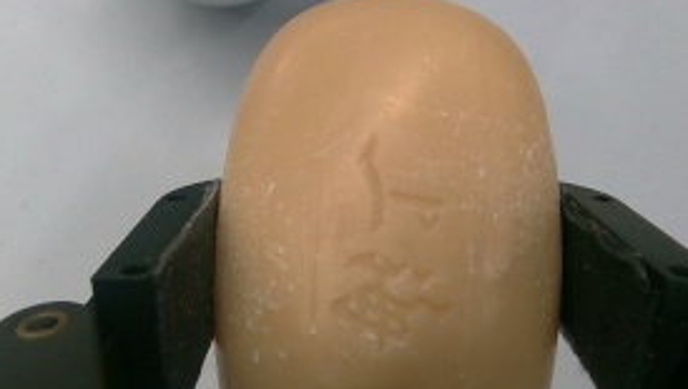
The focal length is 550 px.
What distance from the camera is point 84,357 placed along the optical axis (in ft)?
0.21

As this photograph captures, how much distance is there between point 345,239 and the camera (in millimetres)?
76

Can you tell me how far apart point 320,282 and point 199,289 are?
0.02 meters

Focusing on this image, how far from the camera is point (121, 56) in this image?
210 mm

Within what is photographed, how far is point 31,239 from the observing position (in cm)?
19.4

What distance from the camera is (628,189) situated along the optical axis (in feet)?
0.62

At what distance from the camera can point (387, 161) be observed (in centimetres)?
7.8

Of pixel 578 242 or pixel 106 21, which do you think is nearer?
pixel 578 242

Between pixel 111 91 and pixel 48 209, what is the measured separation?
4.9cm

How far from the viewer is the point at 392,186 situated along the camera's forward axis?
7.7 cm

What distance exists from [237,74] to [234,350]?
5.65 inches

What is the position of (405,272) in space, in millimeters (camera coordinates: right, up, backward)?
(9, -11, -75)

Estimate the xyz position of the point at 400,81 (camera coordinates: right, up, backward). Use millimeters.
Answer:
(8, 16, -81)

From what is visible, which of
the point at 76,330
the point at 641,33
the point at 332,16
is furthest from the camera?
the point at 641,33

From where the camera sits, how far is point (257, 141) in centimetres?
8.5

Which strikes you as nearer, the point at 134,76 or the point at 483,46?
the point at 483,46

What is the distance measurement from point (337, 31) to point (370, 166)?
0.080 ft

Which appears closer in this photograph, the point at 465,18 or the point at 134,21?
the point at 465,18

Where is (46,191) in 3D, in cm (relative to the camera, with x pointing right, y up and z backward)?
(-10.8, 0.1, -19.8)

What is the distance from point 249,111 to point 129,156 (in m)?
0.13

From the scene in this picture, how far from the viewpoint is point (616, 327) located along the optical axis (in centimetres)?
7.8

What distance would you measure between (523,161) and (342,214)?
2.9 centimetres

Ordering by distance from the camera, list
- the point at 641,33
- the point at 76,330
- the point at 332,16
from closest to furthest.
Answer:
the point at 76,330 < the point at 332,16 < the point at 641,33
